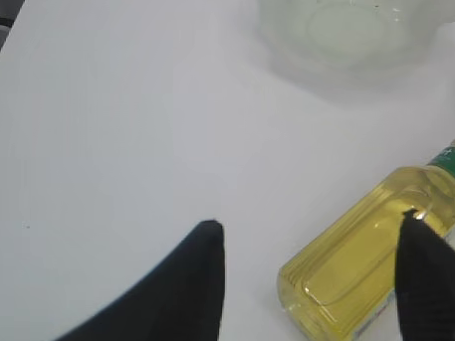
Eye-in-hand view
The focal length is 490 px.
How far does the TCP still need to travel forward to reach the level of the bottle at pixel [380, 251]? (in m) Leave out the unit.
0.174
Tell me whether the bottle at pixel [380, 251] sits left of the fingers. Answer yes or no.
No
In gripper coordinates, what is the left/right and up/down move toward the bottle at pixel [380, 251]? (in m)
0.050 to the right, 0.123 down
